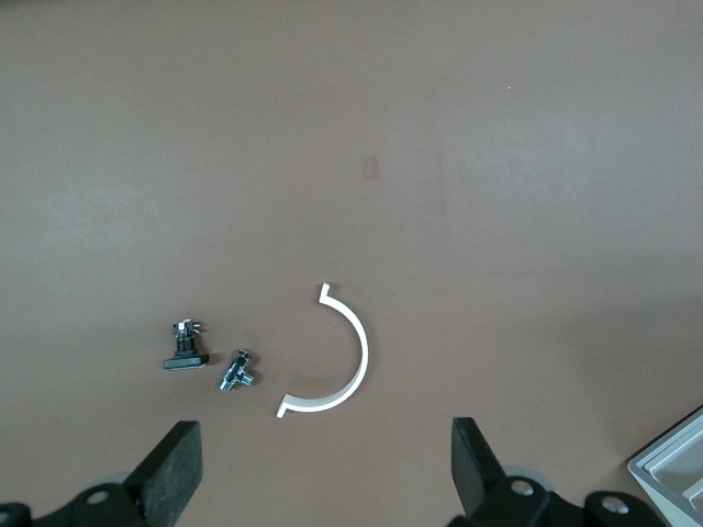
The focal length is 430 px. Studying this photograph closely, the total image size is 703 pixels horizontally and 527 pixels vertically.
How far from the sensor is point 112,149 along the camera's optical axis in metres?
0.562

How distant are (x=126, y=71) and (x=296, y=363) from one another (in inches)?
17.67

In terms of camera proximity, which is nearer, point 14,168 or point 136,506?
point 136,506

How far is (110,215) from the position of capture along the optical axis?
57.0cm

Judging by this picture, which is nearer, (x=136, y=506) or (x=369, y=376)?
(x=136, y=506)

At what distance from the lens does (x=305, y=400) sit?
0.595 meters

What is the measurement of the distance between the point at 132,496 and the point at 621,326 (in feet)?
2.139

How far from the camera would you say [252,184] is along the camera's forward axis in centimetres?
57.0

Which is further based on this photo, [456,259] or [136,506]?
[456,259]

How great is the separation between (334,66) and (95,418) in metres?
0.587

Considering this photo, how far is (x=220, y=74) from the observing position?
21.86 inches

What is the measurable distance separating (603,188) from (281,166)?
43.9 centimetres

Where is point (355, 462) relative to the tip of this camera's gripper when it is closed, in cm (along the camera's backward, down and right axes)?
(-44.4, 21.7, 1.1)

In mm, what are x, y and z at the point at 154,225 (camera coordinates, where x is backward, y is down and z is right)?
(-572, -58, -271)

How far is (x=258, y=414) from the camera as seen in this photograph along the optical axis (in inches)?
23.57

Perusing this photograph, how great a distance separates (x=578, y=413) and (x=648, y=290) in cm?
20.0

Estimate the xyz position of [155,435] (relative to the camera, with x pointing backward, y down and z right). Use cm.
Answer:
(-59.8, 23.7, -28.3)

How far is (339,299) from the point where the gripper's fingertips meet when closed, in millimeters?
423

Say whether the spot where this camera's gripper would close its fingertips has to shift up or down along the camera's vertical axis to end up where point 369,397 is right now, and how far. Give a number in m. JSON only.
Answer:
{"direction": "down", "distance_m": 0.121}

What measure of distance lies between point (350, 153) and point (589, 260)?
361 mm

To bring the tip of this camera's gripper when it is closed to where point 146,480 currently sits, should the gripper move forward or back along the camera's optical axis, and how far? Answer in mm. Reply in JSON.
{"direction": "back", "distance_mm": 50}

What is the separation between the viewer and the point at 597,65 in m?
0.563

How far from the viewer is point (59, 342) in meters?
0.584

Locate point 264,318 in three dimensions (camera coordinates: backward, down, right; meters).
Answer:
(-0.587, 0.070, -0.125)

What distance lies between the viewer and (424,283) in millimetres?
586
